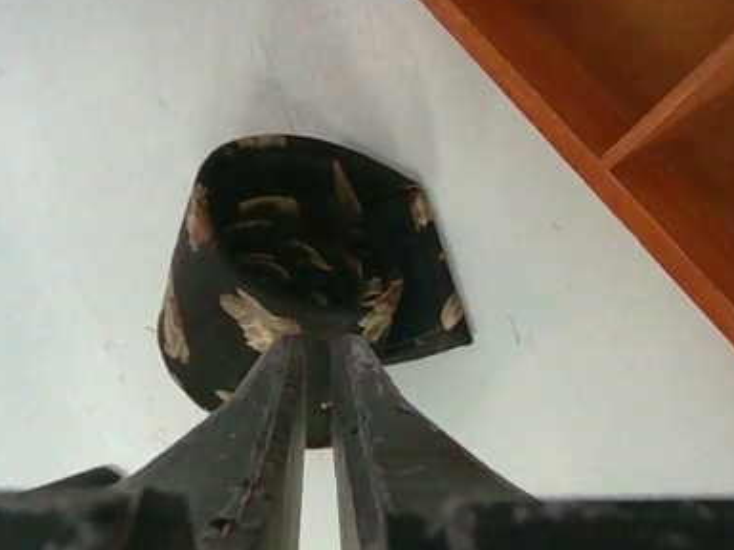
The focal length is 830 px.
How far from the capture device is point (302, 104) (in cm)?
31.4

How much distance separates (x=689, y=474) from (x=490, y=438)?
0.066 m

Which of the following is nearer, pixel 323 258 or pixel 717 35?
pixel 717 35

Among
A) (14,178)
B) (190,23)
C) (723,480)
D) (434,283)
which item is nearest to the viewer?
(723,480)

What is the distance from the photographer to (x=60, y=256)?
0.422 metres

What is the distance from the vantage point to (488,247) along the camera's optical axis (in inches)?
10.98

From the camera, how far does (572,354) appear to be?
268 mm

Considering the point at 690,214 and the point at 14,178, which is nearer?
the point at 690,214

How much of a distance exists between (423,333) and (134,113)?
17.7cm

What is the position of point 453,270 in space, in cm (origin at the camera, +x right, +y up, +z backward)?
(3.0, 0.2, -28.8)

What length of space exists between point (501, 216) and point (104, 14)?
217 mm

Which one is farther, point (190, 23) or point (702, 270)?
point (190, 23)

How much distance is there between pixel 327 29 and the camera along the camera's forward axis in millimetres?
301

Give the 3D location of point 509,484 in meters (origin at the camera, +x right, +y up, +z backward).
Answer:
(0.014, -0.020, -0.081)

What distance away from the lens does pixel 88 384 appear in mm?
427

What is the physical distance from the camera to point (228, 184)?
0.283 m

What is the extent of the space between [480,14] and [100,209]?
0.787ft

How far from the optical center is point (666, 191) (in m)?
0.218

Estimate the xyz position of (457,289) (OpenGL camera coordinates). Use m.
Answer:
(0.031, -0.005, -0.288)

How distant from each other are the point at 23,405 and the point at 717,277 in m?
0.396

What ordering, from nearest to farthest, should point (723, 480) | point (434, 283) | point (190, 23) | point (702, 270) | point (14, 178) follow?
point (702, 270) < point (723, 480) < point (434, 283) < point (190, 23) < point (14, 178)

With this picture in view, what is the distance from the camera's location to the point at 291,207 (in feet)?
0.974

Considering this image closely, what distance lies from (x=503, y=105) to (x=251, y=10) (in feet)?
0.379
